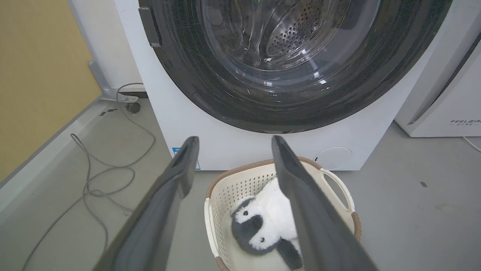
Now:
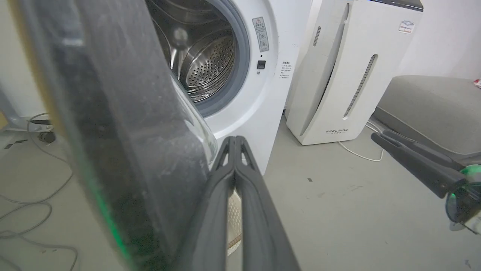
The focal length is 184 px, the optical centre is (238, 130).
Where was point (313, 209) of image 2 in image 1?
[431, 226]
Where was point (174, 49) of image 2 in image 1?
[257, 10]
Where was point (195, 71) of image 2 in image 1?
[277, 38]
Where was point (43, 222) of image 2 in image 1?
[127, 186]
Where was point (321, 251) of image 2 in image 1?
out of view
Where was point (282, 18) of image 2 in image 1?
out of view
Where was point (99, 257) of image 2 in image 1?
[174, 231]
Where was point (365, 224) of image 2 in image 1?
out of view
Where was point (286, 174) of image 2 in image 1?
[389, 172]
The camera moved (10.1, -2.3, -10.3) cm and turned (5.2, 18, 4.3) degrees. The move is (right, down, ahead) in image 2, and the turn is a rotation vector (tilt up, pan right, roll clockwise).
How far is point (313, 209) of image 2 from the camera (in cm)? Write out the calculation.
In image 1: (431, 226)
Lens distortion: too large to triangulate
Estimated depth ≈ 70.1 cm
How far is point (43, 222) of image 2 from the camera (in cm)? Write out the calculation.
In image 1: (127, 186)
Lens distortion: too large to triangulate
Estimated depth ≈ 55.5 cm
